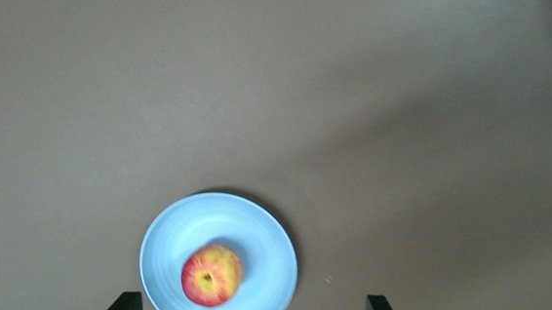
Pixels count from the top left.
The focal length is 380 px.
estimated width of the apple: 0.075m.
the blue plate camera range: 0.485m.
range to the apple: 0.439m.
